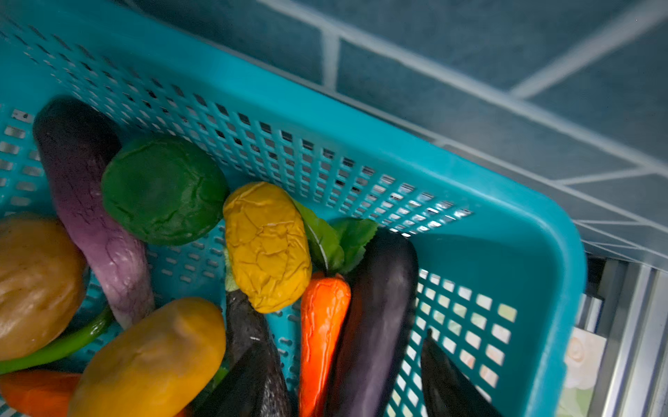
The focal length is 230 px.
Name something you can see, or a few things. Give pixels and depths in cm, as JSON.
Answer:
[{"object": "teal basket", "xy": [506, 253], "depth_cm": 12.8}, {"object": "dark aubergine", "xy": [379, 288], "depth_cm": 16.2}, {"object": "carrot", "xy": [322, 335], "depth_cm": 16.7}]

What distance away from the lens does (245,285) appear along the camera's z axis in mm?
150

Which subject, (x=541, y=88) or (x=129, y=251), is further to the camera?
(x=129, y=251)

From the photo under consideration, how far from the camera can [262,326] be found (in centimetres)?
16.9

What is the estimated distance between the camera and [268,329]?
0.174 metres

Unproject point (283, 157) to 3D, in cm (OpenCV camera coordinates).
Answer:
(-3.1, -3.1, 13.3)

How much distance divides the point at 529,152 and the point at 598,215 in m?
0.089

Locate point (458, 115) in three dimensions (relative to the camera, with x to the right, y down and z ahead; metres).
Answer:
(0.049, -0.039, 0.096)

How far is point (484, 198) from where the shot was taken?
0.341ft

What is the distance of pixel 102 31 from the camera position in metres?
0.090

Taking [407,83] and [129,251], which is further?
[129,251]

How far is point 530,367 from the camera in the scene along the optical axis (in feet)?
0.351

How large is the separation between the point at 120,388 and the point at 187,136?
137 millimetres

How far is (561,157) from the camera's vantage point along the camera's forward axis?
100mm

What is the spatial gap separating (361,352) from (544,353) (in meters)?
0.098

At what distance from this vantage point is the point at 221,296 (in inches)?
7.43

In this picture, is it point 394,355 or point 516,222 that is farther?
point 394,355

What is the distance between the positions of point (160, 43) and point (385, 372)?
20.1 centimetres
